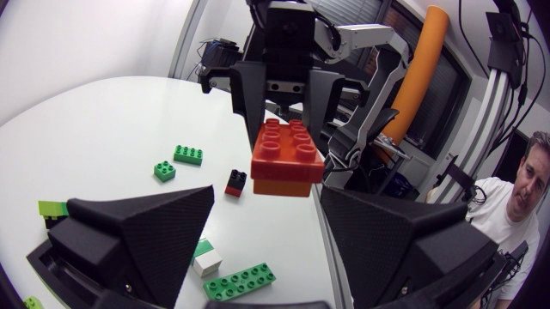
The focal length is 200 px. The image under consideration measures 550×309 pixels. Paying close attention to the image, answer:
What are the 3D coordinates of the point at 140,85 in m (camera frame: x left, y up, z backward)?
(0.514, 0.223, -0.660)

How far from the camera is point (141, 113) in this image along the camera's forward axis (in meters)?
0.489

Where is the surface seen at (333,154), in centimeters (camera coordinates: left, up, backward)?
(-17.0, -3.8, -46.7)

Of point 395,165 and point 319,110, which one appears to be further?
point 395,165

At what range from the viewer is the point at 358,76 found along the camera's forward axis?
1754 mm

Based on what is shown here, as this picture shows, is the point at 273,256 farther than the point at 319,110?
Yes

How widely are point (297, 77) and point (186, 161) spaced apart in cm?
31.9

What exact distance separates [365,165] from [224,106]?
4.525 feet

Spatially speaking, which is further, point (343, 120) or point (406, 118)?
point (406, 118)

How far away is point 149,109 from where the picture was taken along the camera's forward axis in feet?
1.729

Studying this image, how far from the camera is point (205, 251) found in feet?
0.698

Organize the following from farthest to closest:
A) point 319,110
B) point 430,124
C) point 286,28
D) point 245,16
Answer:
1. point 430,124
2. point 245,16
3. point 286,28
4. point 319,110

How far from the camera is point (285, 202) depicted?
41.1cm

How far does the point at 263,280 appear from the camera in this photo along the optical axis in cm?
21.2

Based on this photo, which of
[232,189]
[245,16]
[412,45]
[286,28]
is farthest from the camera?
[412,45]

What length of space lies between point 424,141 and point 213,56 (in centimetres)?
342.9

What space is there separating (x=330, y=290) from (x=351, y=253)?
0.274 meters

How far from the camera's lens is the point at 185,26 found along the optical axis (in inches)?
30.86

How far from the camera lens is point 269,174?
0.279ft

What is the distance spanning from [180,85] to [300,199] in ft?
2.402

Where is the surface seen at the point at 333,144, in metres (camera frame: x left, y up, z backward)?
(-0.165, -0.012, -0.461)

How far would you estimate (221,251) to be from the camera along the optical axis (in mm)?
251

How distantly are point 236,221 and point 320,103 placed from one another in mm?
264
